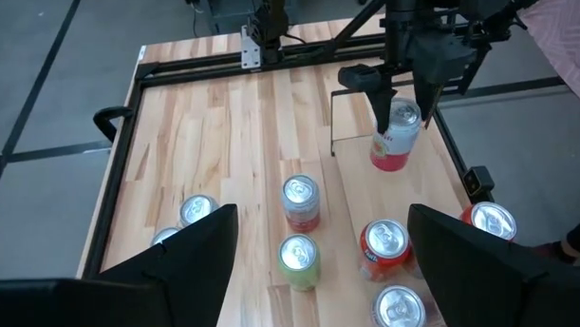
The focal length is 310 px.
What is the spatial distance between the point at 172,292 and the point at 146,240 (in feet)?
2.01

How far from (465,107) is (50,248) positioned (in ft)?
7.68

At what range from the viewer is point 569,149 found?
1.55 metres

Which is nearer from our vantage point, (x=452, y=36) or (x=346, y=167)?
(x=452, y=36)

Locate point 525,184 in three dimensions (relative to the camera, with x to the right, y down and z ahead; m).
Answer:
(1.146, 0.104, 1.461)

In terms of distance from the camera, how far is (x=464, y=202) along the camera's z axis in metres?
0.58

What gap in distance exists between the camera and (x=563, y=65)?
5.592ft

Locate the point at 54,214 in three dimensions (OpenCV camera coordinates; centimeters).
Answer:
(-123.5, 26.6, 161.5)

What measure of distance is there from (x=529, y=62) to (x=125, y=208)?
241.5 cm

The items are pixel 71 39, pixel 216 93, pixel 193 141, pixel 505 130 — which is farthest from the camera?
pixel 71 39

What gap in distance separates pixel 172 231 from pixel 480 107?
1.88 meters

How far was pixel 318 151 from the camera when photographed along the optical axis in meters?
0.70

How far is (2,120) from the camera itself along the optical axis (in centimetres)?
207.9

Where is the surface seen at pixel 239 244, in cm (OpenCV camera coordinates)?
(-9.5, 15.4, 58.3)

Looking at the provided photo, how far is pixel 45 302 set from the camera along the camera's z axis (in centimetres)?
3.6

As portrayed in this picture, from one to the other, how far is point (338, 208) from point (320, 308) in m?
0.19

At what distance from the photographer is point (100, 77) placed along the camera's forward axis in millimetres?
2267

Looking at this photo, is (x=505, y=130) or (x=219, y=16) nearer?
(x=505, y=130)

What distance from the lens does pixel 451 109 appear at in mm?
1782

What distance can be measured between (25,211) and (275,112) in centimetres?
166.7

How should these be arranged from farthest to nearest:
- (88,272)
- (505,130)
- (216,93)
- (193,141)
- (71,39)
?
(71,39), (505,130), (216,93), (193,141), (88,272)

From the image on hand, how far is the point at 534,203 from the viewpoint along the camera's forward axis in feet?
4.60
